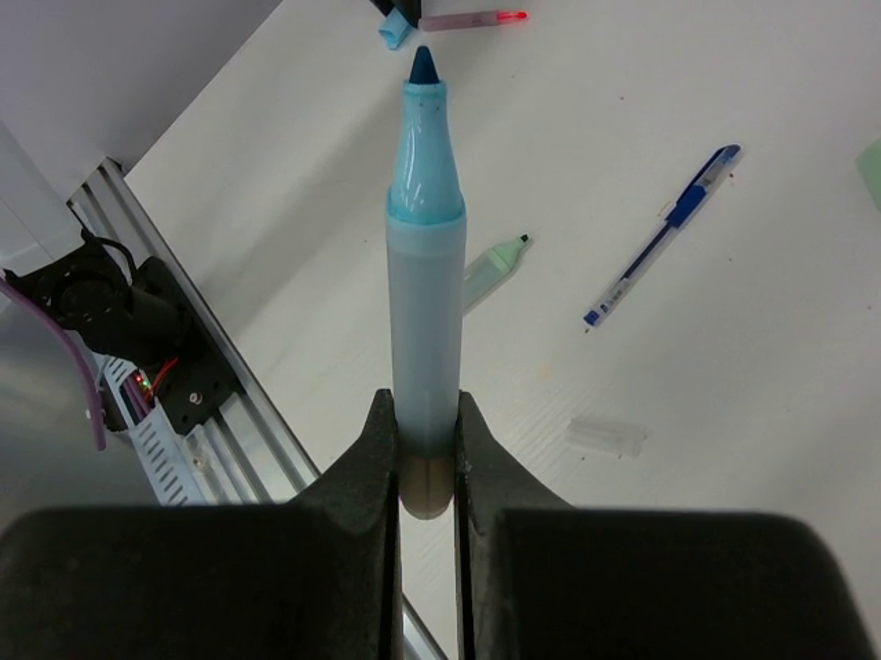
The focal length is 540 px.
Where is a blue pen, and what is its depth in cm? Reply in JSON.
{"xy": [723, 161], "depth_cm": 34.5}
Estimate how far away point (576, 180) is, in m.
0.390
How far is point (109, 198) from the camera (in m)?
0.630
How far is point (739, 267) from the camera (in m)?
0.327
